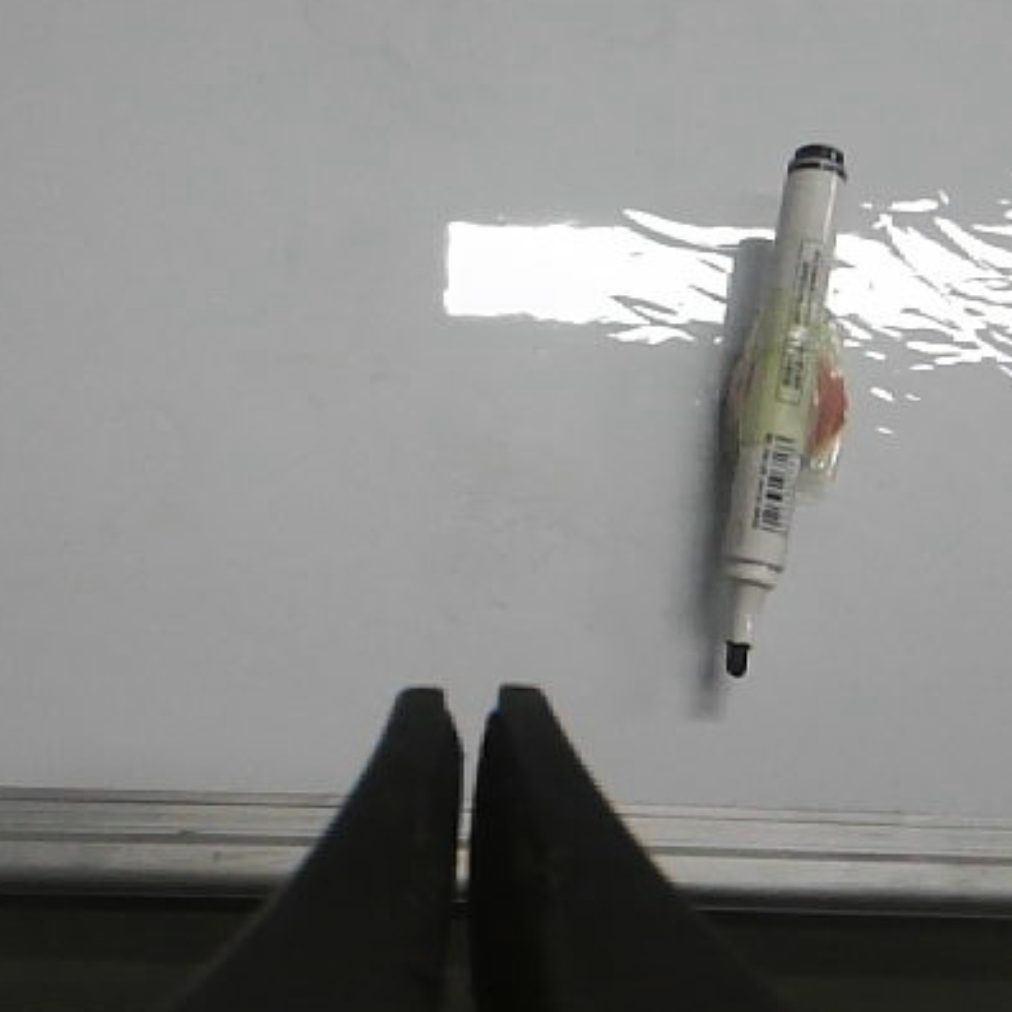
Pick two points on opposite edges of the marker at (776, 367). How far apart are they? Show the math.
Physical size ≈ 13.5 cm
Opposite edges: (737, 674), (805, 146)
Apparent size = √((805 - 737)² + (674 - 146)²) = 532 px
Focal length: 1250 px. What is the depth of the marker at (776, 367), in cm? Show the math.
Depth = focal length × physical size / apparent size = 1250 × 13.5 / 532 = 31.7 cm
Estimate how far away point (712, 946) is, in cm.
7.4
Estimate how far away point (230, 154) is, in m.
0.340
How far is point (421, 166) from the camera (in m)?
0.345
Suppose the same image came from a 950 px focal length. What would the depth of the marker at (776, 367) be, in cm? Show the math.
Depth = focal length × physical size / apparent size = 950 × 13.5 / 532 = 24.1 cm
